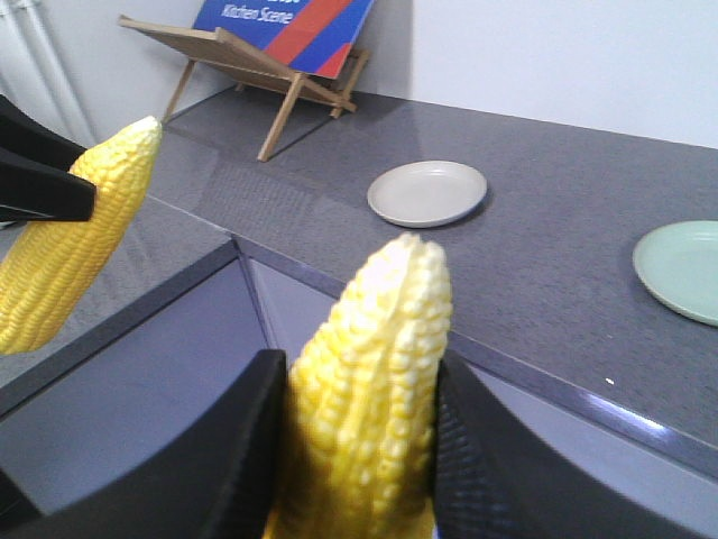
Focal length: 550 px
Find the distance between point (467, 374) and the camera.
10.5 centimeters
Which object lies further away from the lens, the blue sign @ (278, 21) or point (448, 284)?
the blue sign @ (278, 21)
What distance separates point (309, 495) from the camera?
10.3 centimeters
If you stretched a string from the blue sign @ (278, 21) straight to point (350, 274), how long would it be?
72.6 centimeters
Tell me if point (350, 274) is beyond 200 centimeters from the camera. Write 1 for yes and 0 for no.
0
